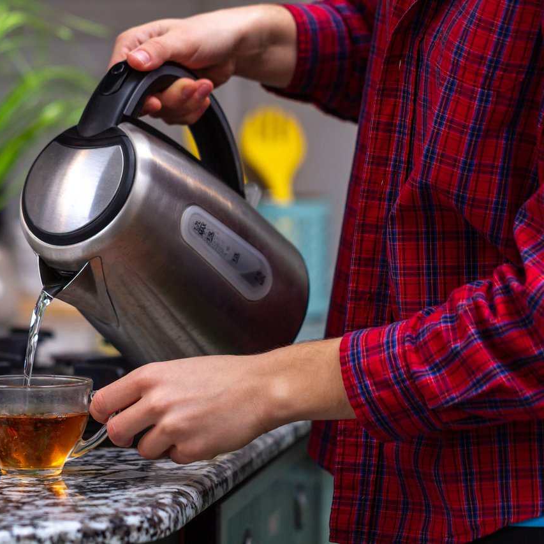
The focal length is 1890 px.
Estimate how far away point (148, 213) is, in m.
1.453
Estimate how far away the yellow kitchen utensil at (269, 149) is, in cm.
359.8
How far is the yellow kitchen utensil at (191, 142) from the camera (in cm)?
342.3
